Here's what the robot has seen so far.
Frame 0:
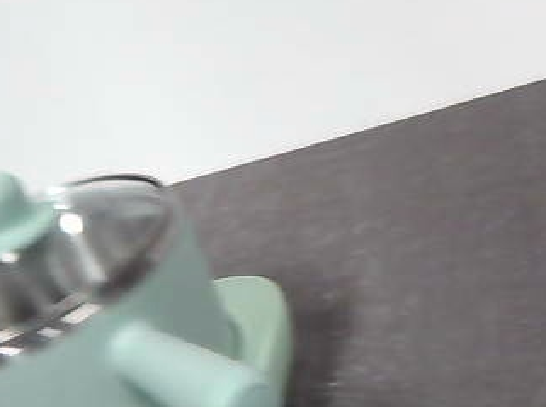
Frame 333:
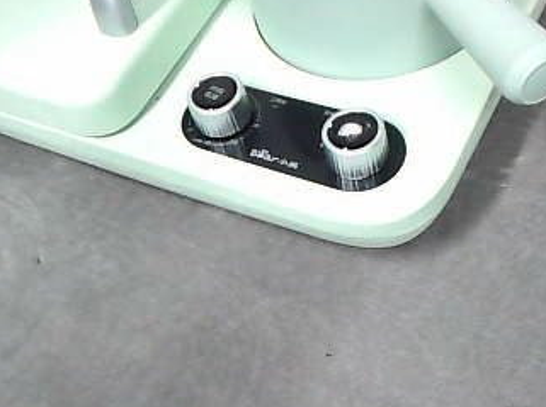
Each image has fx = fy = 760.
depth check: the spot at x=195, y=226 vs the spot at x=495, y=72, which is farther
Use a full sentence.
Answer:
Of the spot at x=195, y=226 and the spot at x=495, y=72, the one farther from the camera is the spot at x=195, y=226.
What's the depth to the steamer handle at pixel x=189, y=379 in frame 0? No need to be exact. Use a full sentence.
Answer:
Judging by eye, the steamer handle at pixel x=189, y=379 in frame 0 is 290 mm from the camera.
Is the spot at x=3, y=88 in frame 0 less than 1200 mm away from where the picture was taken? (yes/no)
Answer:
Yes
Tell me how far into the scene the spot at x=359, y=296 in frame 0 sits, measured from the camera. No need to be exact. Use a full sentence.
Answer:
Judging by eye, the spot at x=359, y=296 in frame 0 is 513 mm from the camera.
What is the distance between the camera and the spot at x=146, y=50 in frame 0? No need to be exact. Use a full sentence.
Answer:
The camera depth at the spot at x=146, y=50 in frame 0 is 760 mm.
